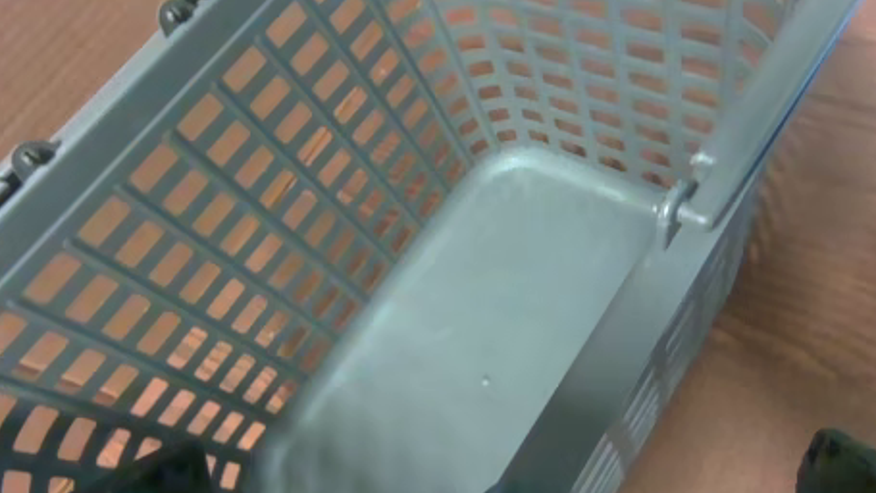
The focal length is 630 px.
Find the left/right offset of the grey basket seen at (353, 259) relative to the tips of the gripper. I need it in meters. Round it.
=> 0.11 meters to the left, more or less.
How far forward, along the gripper's axis, is the grey basket from the tips of the jaws, in meters? Round it.
=> The grey basket: 0.34 meters.
